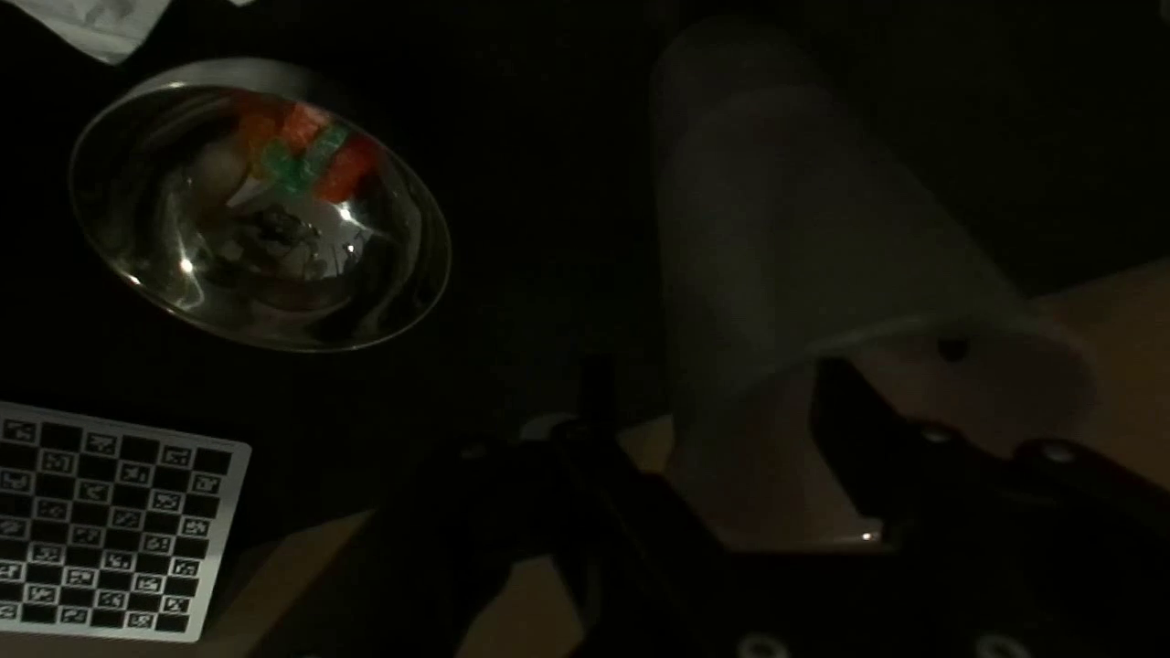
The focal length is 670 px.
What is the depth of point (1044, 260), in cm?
35.1
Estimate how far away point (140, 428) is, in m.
0.407
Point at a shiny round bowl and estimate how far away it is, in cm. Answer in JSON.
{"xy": [298, 270], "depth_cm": 26.8}
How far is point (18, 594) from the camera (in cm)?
45.8
